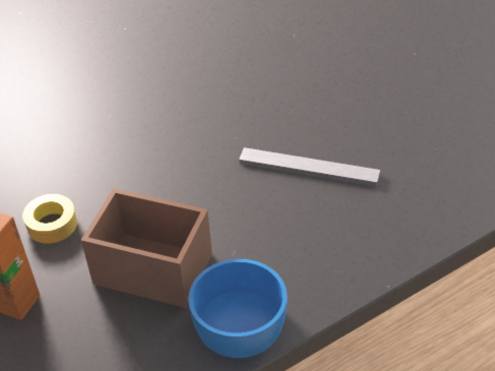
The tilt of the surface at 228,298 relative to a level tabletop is 1°.
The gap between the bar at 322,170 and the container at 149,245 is 134 millimeters.
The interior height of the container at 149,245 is 60 millimeters.
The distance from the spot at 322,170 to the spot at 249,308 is 199 millimeters.
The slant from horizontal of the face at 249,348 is 82°.
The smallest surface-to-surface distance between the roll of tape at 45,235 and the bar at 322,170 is 188 millimeters.
